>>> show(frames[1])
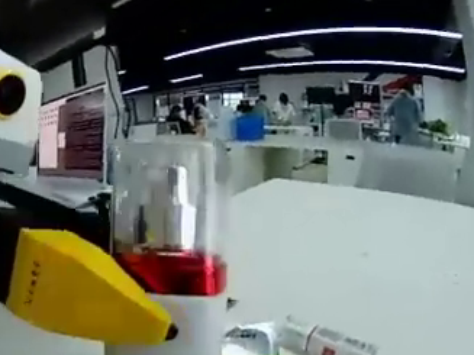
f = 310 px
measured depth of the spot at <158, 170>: 86 mm
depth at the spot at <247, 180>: 2835 mm
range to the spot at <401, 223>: 723 mm
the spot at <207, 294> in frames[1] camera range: 84 mm
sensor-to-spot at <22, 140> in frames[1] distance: 138 mm
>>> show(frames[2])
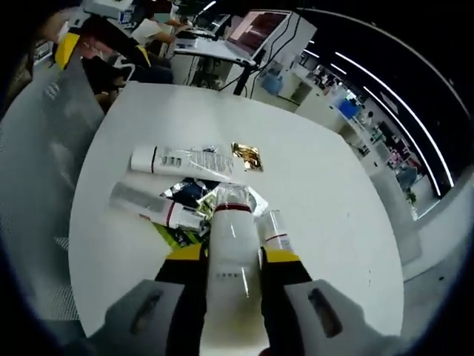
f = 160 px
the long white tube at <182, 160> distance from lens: 212 mm
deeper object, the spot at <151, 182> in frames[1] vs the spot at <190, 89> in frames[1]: The spot at <190, 89> in frames[1]
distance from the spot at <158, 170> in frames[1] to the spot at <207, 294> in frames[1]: 39 mm
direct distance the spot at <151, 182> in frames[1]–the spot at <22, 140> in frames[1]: 108 mm
